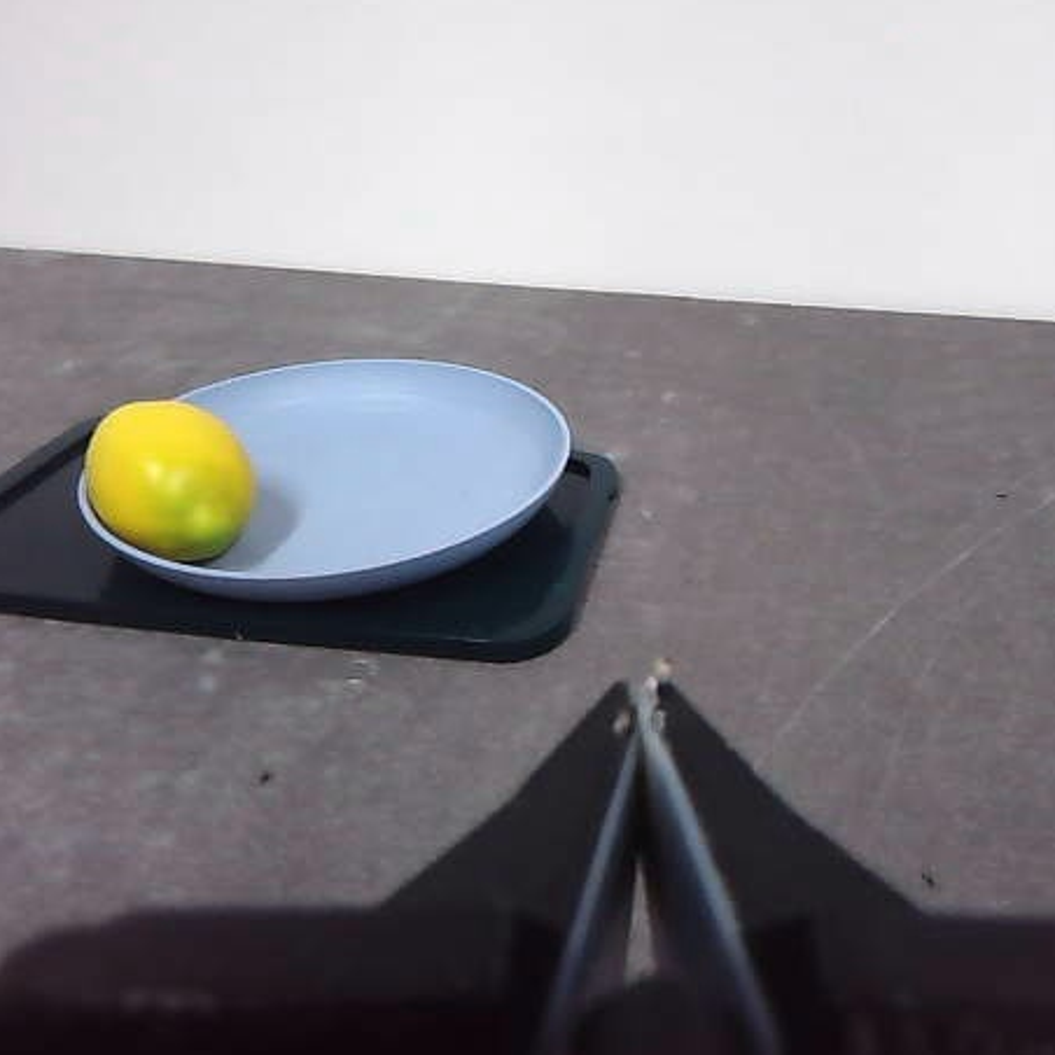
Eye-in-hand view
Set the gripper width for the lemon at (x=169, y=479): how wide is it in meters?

~0.06 m

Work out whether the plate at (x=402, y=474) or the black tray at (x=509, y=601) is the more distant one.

the plate

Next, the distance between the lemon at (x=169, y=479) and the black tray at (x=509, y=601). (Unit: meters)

~0.13 m

